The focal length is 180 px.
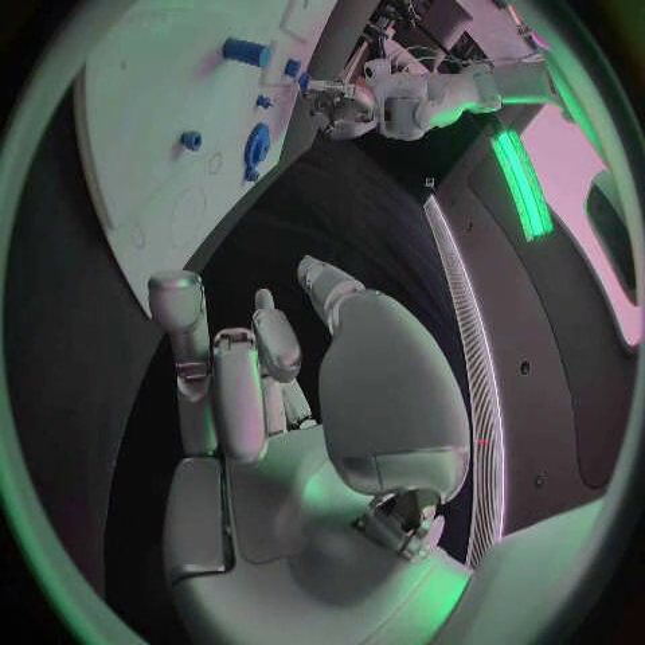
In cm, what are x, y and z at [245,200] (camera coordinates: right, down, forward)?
(-15.3, -20.0, 32.7)

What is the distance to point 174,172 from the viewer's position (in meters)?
0.107

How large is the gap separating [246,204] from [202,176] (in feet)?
0.676

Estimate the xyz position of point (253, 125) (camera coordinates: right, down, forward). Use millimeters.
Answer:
(-94, -224, 191)

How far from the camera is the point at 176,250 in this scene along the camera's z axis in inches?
6.52

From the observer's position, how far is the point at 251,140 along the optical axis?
0.204 m

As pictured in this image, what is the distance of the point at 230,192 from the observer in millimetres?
236

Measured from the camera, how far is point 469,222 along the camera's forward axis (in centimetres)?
176.6

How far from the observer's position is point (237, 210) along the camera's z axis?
0.310 m

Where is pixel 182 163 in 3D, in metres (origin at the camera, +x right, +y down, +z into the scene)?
(-0.123, -0.114, 0.111)

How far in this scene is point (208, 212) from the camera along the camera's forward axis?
203 mm

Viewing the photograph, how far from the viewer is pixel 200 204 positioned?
0.577 feet

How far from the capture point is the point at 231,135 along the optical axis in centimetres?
15.9
